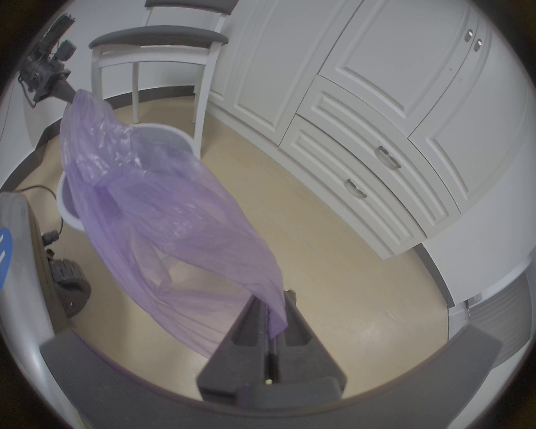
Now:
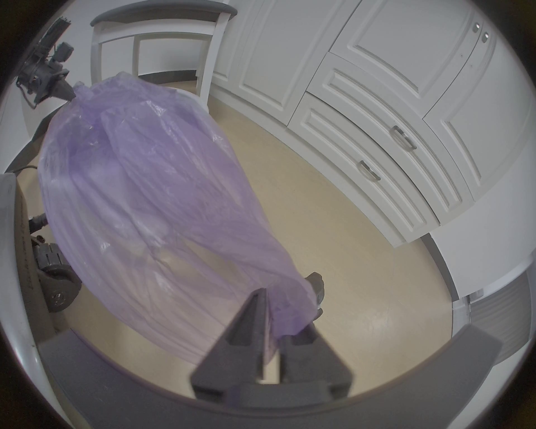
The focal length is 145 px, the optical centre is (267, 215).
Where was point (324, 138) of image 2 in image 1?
[313, 158]
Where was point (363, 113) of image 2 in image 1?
[350, 134]
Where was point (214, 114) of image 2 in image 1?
[210, 133]
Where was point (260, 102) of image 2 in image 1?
[253, 123]
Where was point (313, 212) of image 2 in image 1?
[301, 229]
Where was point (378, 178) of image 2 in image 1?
[365, 196]
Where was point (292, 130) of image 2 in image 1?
[283, 150]
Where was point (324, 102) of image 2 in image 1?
[313, 123]
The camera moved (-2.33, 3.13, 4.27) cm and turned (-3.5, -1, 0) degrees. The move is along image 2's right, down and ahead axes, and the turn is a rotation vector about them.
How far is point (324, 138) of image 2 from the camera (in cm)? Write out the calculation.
Match in image 1: (313, 158)
Lens distortion: too large to triangulate
Estimated depth ≈ 53.6 cm
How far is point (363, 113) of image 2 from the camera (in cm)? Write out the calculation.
Match in image 1: (350, 134)
Lens distortion: too large to triangulate
Estimated depth ≈ 38.7 cm
